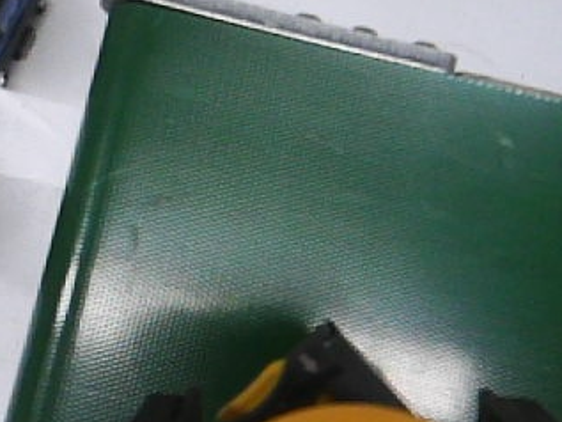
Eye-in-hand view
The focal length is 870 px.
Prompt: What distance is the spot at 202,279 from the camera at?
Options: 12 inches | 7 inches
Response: 7 inches

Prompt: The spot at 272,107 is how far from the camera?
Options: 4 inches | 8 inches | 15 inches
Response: 8 inches

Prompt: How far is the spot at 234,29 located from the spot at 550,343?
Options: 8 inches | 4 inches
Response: 4 inches

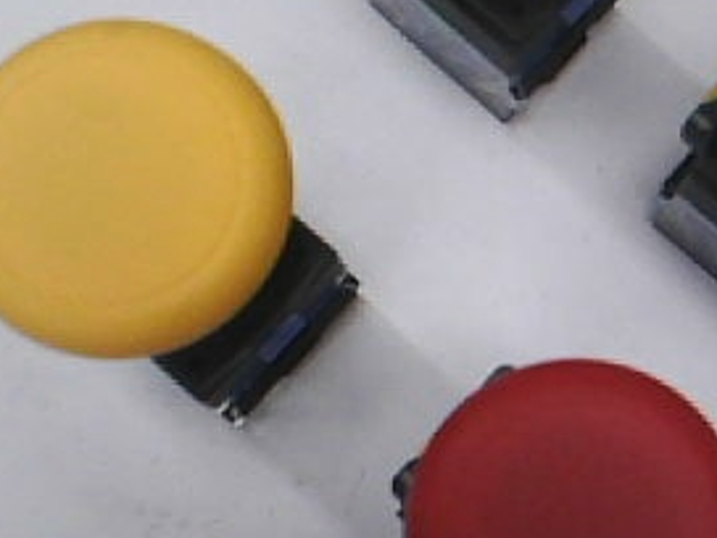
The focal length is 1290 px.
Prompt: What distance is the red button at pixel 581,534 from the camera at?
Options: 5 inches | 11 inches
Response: 5 inches

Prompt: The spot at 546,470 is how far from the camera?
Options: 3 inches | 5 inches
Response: 5 inches

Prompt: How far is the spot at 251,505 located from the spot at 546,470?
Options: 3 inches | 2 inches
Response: 3 inches

